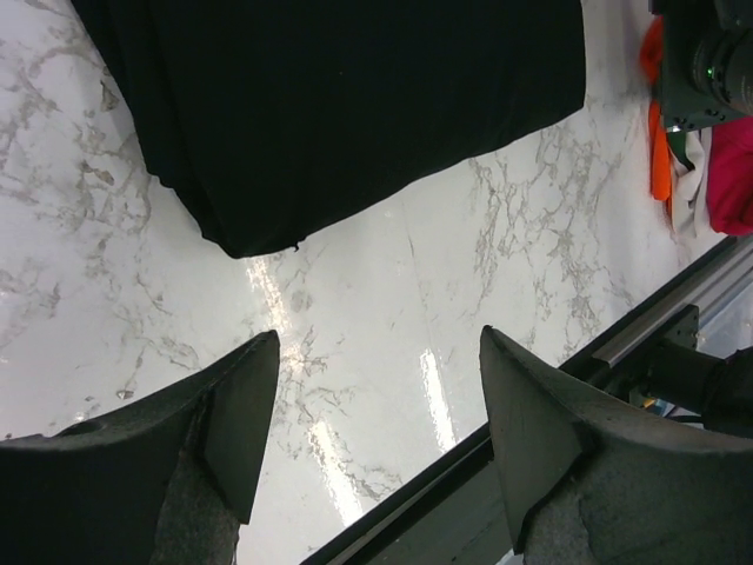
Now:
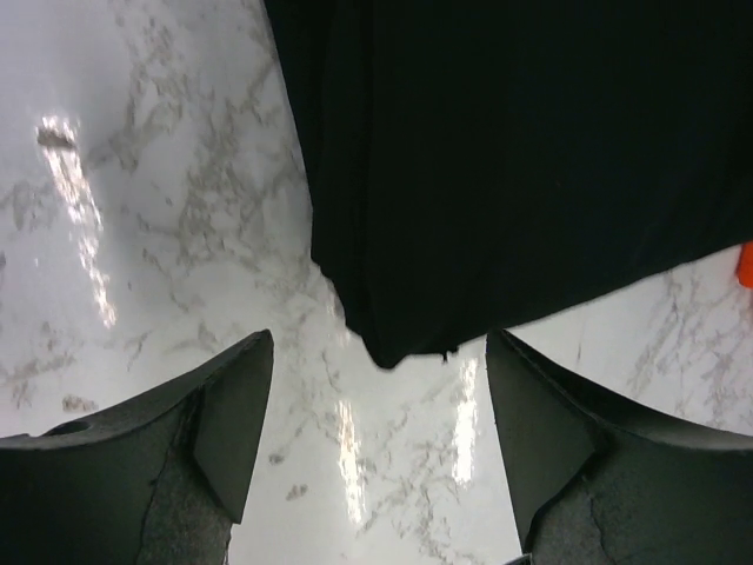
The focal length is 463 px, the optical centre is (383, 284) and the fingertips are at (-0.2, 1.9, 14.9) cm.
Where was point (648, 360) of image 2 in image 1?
[487, 245]
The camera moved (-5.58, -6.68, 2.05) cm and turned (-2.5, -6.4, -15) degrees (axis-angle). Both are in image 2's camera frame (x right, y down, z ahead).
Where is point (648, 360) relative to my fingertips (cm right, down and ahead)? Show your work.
Same point in image 1: (487, 245)
Lens distortion: small
Without the rotation = (487, 245) rotated by (2.5, 6.4, 15) degrees = (552, 259)
Disparity in y = 259 - 360 = -101 px
Pixels from centre = 259 - 284 = -25 px
Depth = (focal length · move down - pixels from centre · move ahead) / disparity = (463 · (-6.68) - (-25) · 2.05) / (-101) = (-3092.84 - (-51.25)) / (-101) = -3041.59 / (-101) = 30.1 cm
Right of the camera ≈ 17.5 cm
Down from the camera ≈ 5.0 cm
From the fingertips = (right, down, depth) - fingertips = (17.5, 5.0, 30.1) - (-0.2, 1.9, 14.9) = (17.7, 3.1, 15.2) cm
Between the fingers? no
